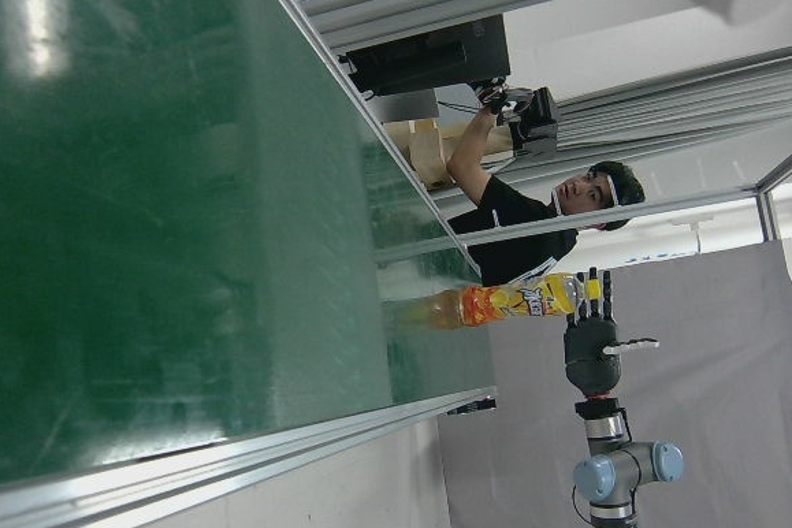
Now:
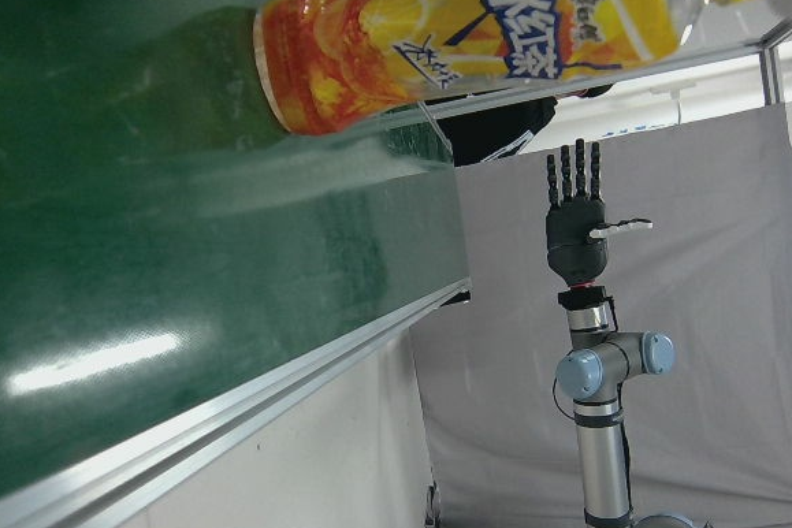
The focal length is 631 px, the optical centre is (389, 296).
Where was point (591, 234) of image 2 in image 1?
[604, 351]
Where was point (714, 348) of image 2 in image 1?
[730, 464]
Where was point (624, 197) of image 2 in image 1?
[637, 319]
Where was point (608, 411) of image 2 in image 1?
[621, 513]
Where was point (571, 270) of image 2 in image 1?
[587, 382]
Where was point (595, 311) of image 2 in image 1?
[610, 421]
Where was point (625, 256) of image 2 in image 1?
[641, 372]
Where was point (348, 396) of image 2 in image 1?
[382, 487]
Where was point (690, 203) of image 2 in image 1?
[699, 326]
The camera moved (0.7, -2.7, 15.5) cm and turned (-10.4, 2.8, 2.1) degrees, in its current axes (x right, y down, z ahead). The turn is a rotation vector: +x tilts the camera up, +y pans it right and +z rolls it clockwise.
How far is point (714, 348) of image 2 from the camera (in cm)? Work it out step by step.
In image 1: (730, 464)
Lens distortion: small
Corrected for the turn = (730, 464) rotated by (10.4, -2.8, -2.1) degrees = (686, 332)
Shift in x = 686 - 714 = -28 px
Pixels from centre = 686 - 389 = 297 px
Depth = (focal length * move right - pixels from centre * move ahead) / shift = (631 * 0.7 - 297 * 15.5) / (-28) = (441.7 - 4603.5) / (-28) = -4161.8 / (-28) = 148.6 cm
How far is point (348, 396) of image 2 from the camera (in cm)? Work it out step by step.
In image 1: (382, 487)
Lens distortion: small
Corrected for the turn = (382, 487) rotated by (10.4, -2.8, -2.1) degrees = (357, 368)
Shift in y = 368 - 396 = -28 px
Pixels from centre = 368 - 296 = 72 px
Depth = (focal length * move down - pixels from centre * move ahead) / shift = (631 * (-2.7) - 72 * 15.5) / (-28) = (-1703.7 - 1116) / (-28) = -2819.7 / (-28) = 100.7 cm
